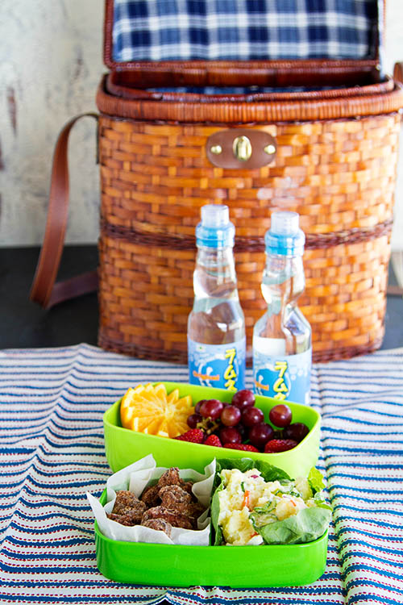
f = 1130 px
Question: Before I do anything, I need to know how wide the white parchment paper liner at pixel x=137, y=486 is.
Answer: 9.7 centimeters

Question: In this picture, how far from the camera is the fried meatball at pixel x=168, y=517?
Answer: 89.4 centimeters

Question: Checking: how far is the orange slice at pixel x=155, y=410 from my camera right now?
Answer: 104.5 centimeters

